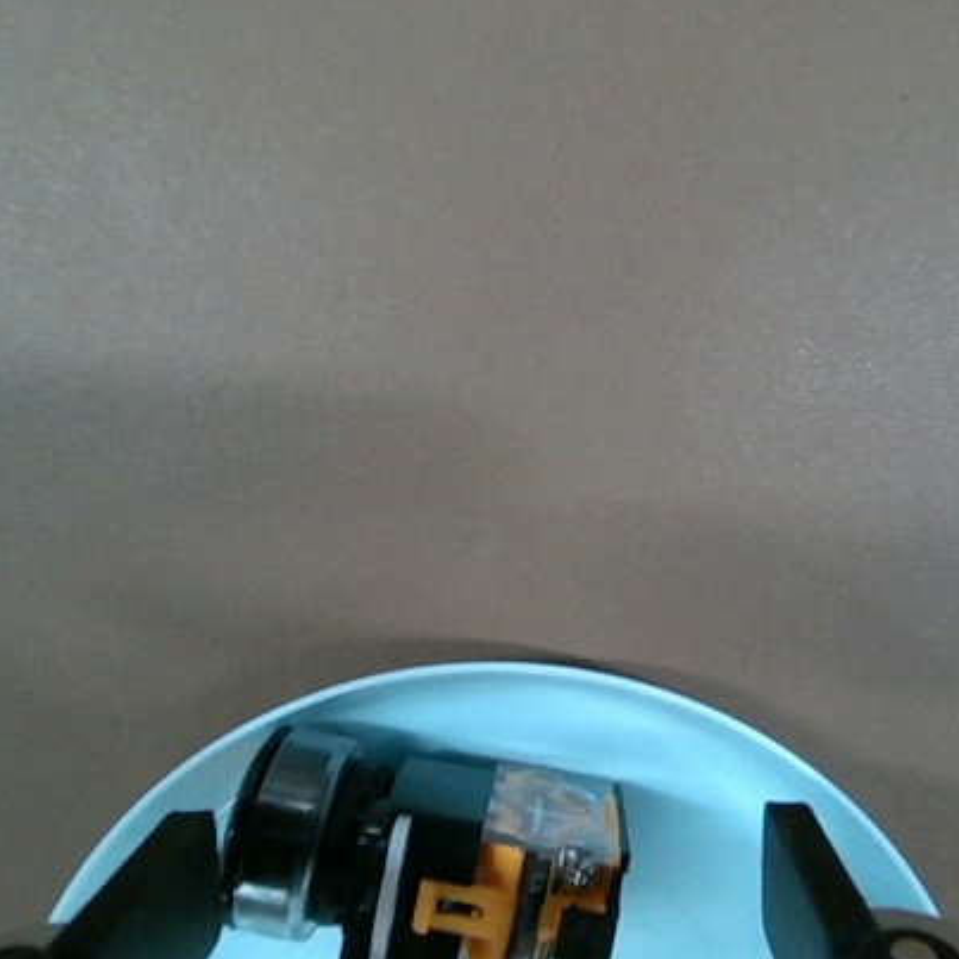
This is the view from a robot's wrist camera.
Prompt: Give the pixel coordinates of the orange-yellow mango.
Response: I can't spot any orange-yellow mango.

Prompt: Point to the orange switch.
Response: column 484, row 900

